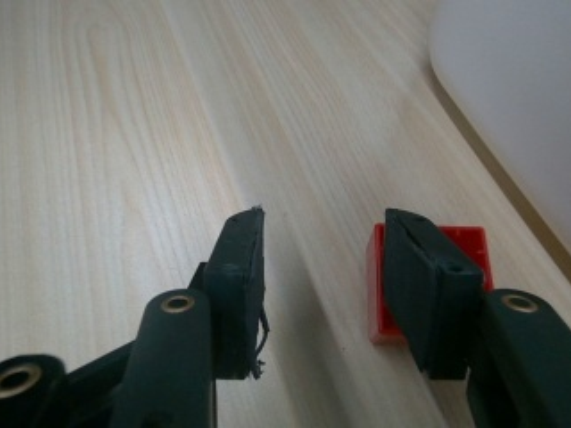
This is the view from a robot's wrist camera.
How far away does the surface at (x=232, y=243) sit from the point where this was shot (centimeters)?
8.1 cm
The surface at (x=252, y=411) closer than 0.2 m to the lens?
yes
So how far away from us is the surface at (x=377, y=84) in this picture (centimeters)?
16.7 cm
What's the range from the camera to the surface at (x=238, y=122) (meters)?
0.161 m
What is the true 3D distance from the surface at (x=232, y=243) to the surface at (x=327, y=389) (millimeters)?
62 mm
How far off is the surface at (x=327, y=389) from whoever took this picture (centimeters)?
11.6 cm
